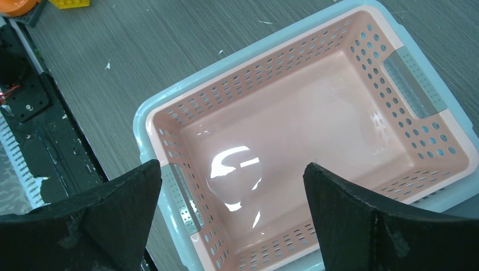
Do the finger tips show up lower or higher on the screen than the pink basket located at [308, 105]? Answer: lower
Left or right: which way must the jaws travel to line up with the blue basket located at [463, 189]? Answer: right
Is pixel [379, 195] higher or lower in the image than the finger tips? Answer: lower
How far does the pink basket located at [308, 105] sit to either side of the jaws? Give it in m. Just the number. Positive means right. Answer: +0.108
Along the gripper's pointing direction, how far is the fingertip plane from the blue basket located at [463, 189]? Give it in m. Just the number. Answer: 0.038
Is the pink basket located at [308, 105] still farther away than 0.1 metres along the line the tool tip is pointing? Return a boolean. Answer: true
